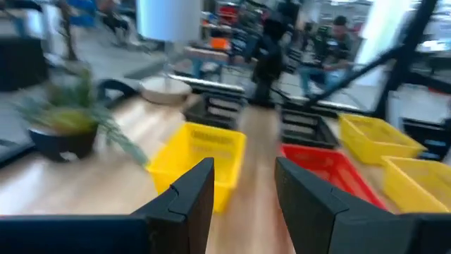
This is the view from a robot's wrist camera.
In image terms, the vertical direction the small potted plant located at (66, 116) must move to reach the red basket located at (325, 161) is down.
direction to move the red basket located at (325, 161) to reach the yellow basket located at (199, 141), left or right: left
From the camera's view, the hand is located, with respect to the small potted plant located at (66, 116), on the right.
